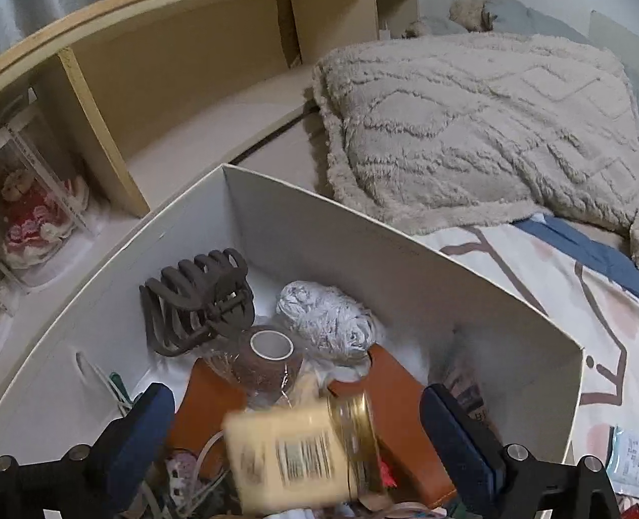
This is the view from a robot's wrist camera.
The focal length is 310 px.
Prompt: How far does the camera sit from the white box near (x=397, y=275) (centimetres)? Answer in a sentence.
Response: The white box near (x=397, y=275) lies at roughly 18.7cm from the camera.

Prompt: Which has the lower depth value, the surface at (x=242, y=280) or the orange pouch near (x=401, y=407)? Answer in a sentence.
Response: In this photo, of the surface at (x=242, y=280) and the orange pouch near (x=401, y=407), the one closer to the camera is the orange pouch near (x=401, y=407).

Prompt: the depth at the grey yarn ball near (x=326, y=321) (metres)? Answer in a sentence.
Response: From where the picture was taken, the grey yarn ball near (x=326, y=321) is about 0.215m away.

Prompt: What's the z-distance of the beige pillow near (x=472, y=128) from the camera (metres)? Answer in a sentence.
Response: The beige pillow near (x=472, y=128) lies at roughly 0.319m from the camera.

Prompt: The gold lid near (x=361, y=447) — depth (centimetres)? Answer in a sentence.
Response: The gold lid near (x=361, y=447) lies at roughly 12.8cm from the camera.

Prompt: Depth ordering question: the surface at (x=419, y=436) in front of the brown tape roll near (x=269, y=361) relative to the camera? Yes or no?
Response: yes

